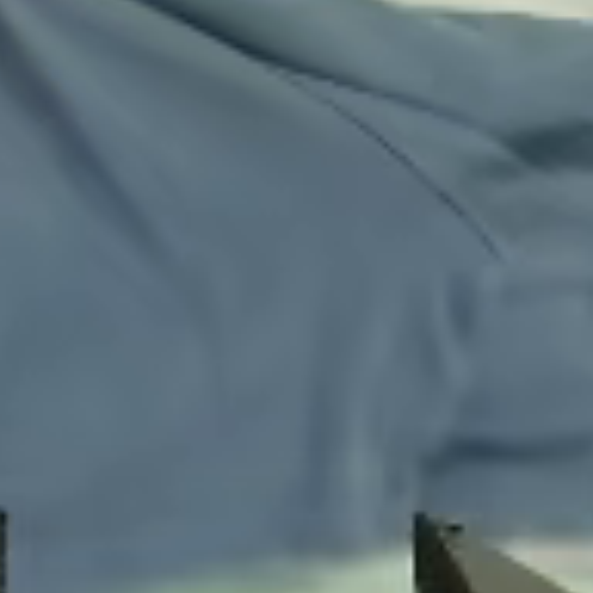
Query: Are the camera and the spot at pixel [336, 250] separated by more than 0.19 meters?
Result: yes
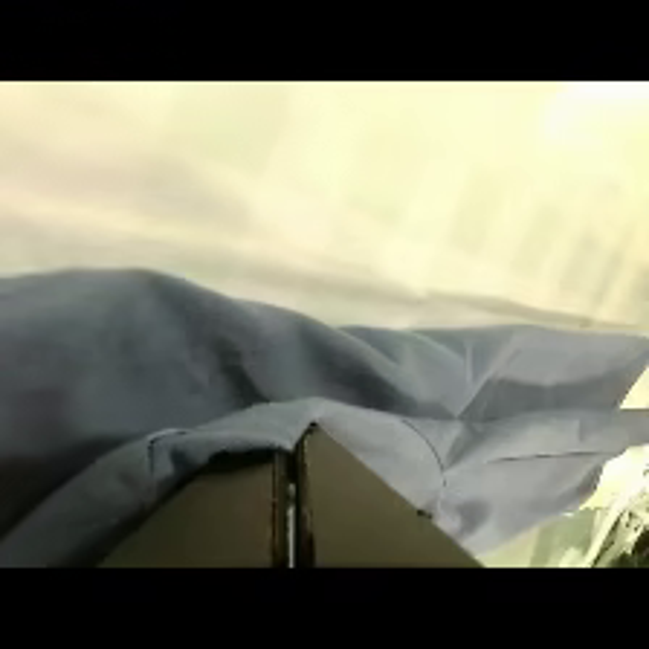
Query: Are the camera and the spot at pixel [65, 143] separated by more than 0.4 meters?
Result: no
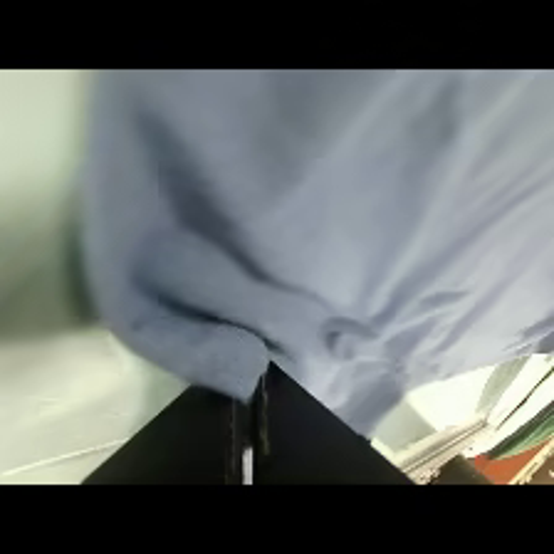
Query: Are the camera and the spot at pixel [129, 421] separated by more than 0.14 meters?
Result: yes
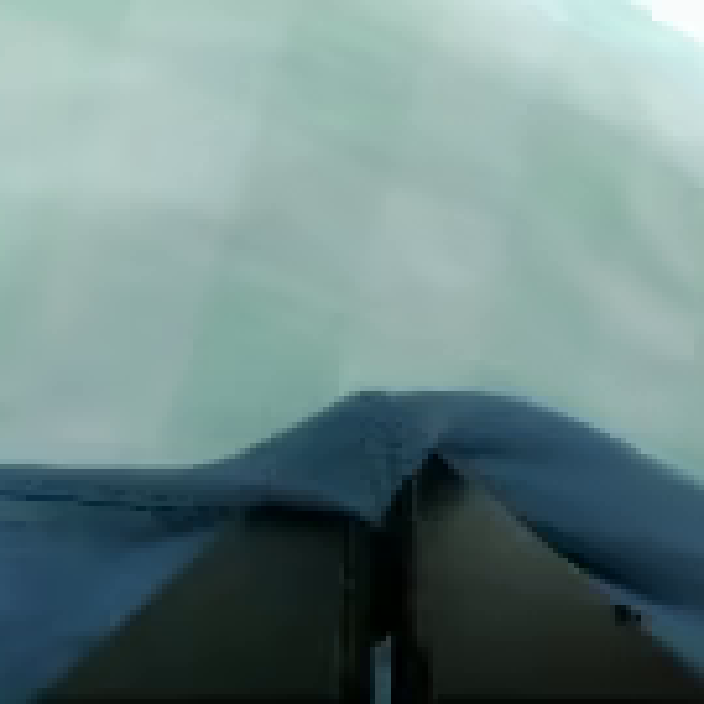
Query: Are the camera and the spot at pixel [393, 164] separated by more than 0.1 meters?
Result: yes
